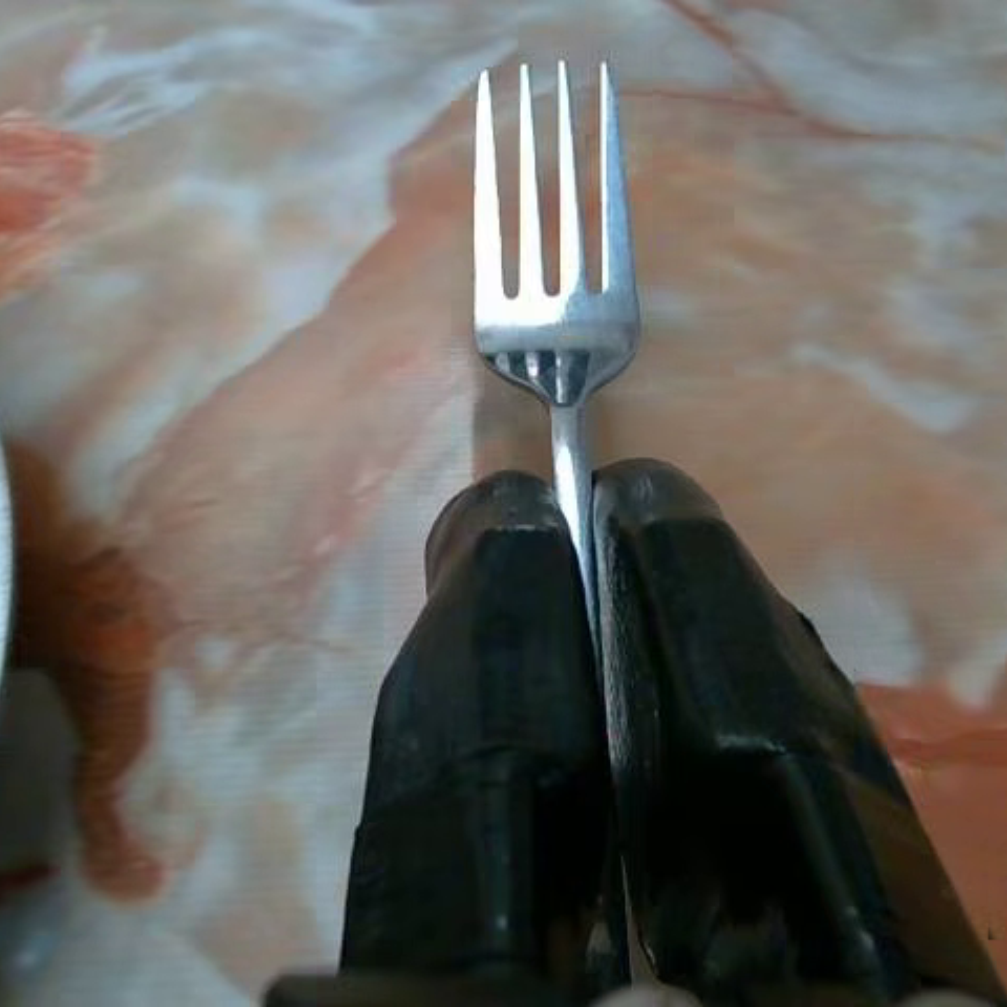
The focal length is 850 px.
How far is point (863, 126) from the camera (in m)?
0.184
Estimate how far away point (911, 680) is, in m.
0.114
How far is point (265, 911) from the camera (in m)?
0.103
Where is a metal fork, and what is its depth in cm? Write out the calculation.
Position in the image: (561, 345)
Endpoints: (479, 350), (634, 350)
Apparent span = 634 − 479 = 155 px
Physical span ≈ 2.4 cm
Distance from the camera = focal length × physical span / apparent span = 850 × 2.4 / 155 = 13.2 cm
